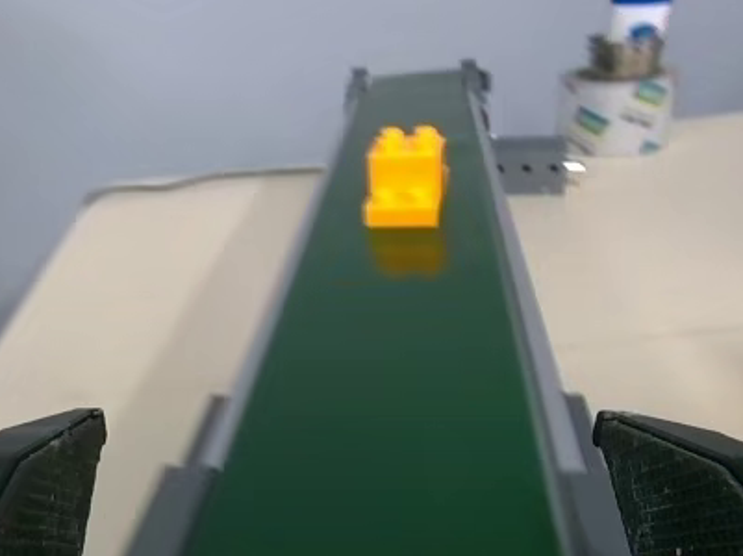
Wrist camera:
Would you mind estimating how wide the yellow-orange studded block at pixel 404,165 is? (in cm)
That'd be about 3.3 centimeters.
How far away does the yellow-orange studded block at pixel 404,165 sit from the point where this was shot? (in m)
Roughly 0.311 meters.
